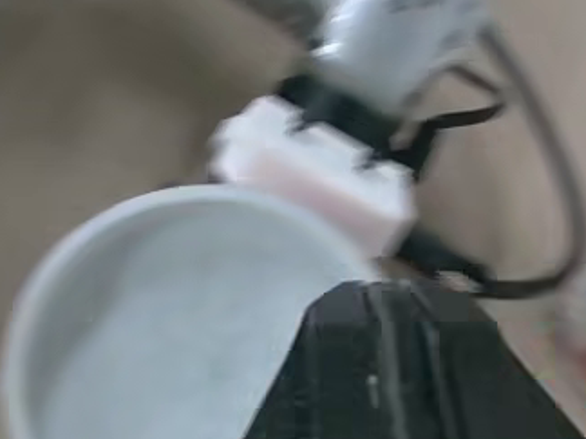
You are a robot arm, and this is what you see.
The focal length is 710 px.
depth of the lid at (x=143, y=380)
Answer in centimeters. It's about 12.6 cm away.
In three-dimensional space, how far apart are the lid at (x=143, y=380) and the surface at (x=185, y=326), in centimeters? My estimate is 1.2 cm.
Estimate how far from the lens the surface at (x=127, y=318) is. Answer in centimeters. Maybe 13.0 cm.
Taking 8 cm as the threshold, is the surface at (x=185, y=326) beyond it from the camera? True or false? true
